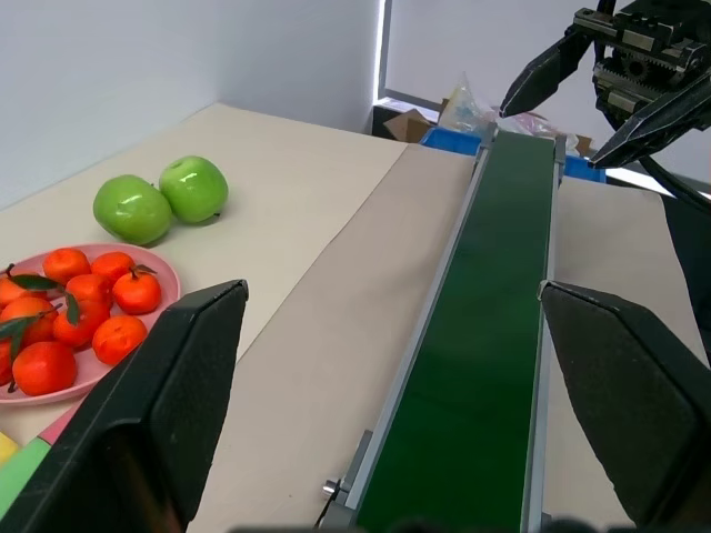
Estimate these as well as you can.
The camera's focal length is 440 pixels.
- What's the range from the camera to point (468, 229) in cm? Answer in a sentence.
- In camera coordinates, point (468, 229) has a depth of 41.4 cm.
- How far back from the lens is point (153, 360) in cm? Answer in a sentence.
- From where the picture was taken, point (153, 360) is about 6.6 cm away.
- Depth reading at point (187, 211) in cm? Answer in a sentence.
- From the lens, point (187, 211) is about 47.8 cm away.
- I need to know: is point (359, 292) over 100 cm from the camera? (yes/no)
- No
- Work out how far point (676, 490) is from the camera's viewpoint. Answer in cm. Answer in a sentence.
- Along the camera's viewing axis, point (676, 490) is 6.3 cm out.
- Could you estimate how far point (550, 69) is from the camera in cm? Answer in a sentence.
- The estimated depth of point (550, 69) from the camera is 26.5 cm.
